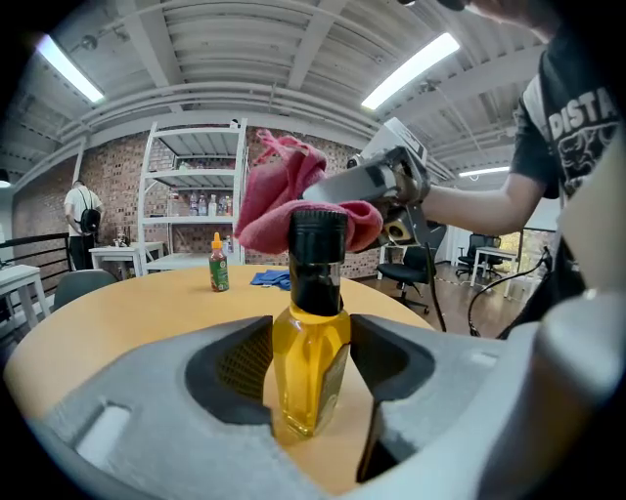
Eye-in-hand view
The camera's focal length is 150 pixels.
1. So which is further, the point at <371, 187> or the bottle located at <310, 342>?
Farther: the point at <371, 187>
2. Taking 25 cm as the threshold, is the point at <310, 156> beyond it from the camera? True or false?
false
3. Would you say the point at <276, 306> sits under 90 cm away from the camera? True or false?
true
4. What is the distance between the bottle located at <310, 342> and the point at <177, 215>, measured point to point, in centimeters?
Roughly 175.0 cm in a straight line.
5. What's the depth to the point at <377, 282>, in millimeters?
Looks like 2506 mm.
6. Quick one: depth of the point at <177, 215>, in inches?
45.2 in or so.
